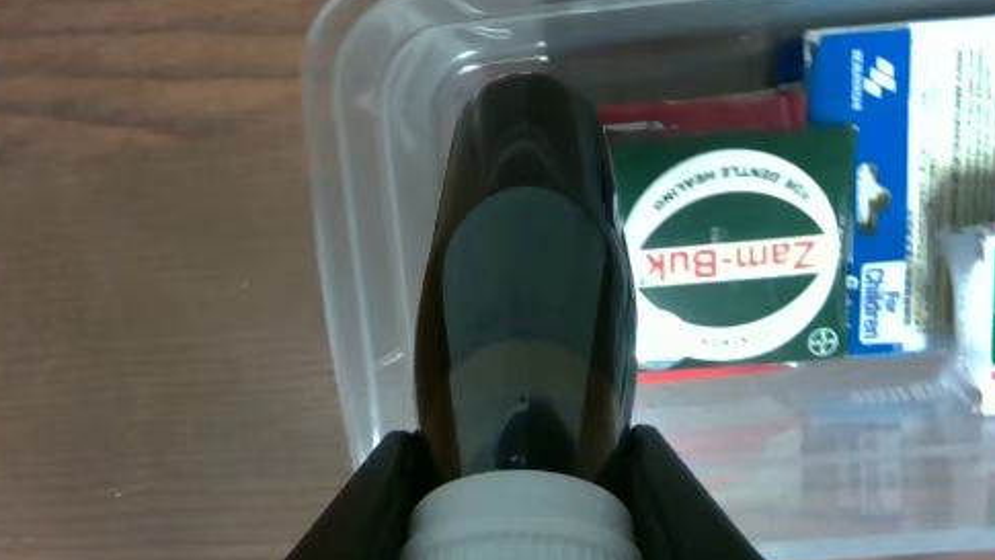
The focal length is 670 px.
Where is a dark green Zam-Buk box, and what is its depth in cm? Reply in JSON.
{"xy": [737, 197], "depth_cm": 16.2}
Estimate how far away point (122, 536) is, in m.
0.261
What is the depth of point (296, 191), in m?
0.237
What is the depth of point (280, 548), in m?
0.259
